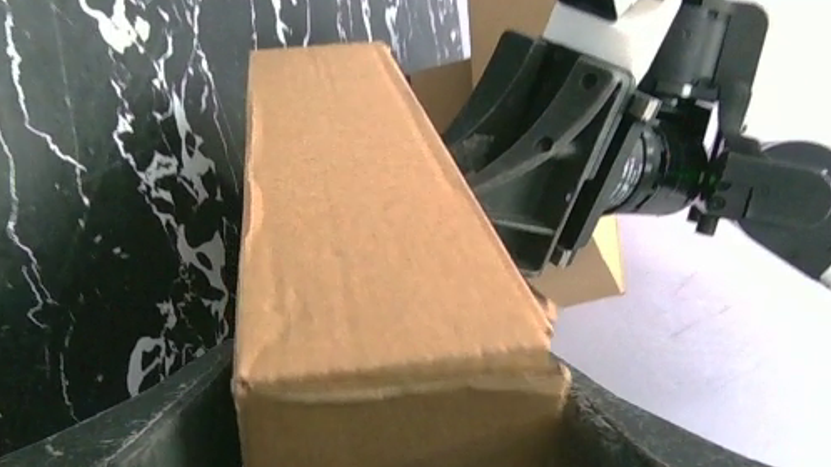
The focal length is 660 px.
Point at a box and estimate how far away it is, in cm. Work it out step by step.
Location: (372, 356)
Opposite edges: (234, 357), (553, 357)
Apparent span = 553 − 234 = 319 px
Actual span ≈ 4.9 cm
Distance = focal length × actual span ÷ apparent span = 660 × 4.9 ÷ 319 = 10.1 cm
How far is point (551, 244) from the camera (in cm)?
30.4
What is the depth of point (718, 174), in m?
0.34
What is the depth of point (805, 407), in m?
0.65
